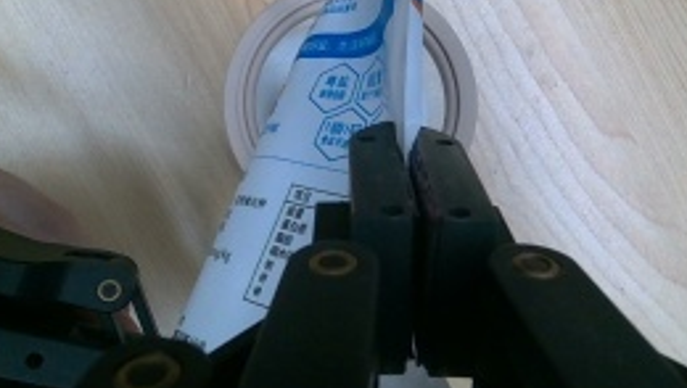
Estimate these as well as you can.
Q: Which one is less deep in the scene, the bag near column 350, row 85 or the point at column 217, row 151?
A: the bag near column 350, row 85
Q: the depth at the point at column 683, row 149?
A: around 0.281 meters
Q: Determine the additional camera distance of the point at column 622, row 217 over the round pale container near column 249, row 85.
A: around 0.108 meters
